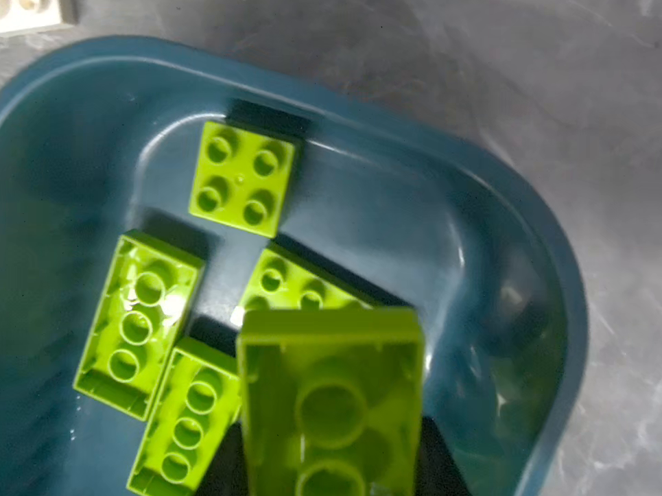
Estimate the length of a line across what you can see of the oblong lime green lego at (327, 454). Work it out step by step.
True span ≈ 3.0 cm
Opposite edges: (244, 454), (417, 454)
Span in the image = 417 - 244 = 173 px
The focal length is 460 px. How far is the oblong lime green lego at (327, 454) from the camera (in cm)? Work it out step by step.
Distance = focal length · true span / span in the image = 460 · 3.0 / 173 = 8.0 cm
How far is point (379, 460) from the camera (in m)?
0.080
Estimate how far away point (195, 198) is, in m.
0.154
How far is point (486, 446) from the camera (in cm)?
14.6
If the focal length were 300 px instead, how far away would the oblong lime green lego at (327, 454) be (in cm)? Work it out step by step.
Distance = focal length · true span / span in the image = 300 · 3.0 / 173 = 5.2 cm
